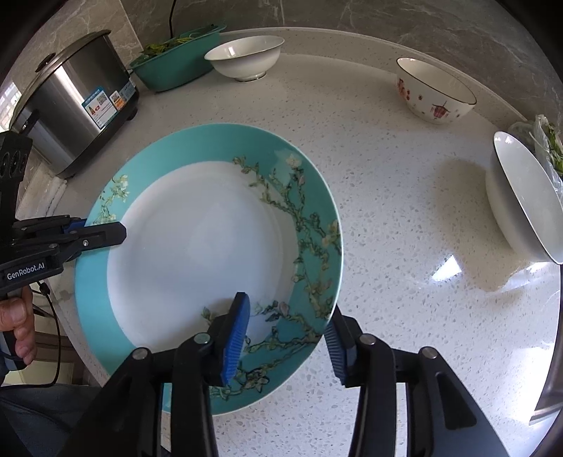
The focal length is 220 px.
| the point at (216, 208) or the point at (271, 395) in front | The point at (271, 395). |
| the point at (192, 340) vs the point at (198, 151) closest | The point at (192, 340). |
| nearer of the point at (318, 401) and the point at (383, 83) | The point at (318, 401). |
